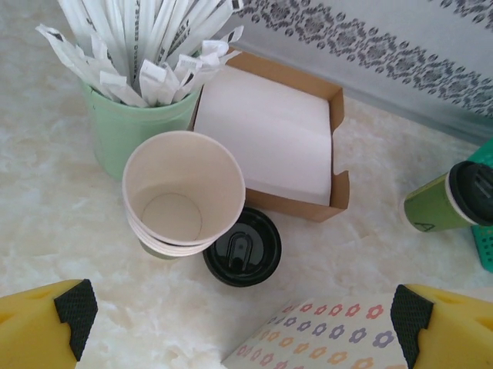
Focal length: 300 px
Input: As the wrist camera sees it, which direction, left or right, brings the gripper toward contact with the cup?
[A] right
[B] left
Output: [A] right
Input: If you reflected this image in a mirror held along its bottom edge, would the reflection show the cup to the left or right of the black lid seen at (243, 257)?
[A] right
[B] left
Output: [A] right
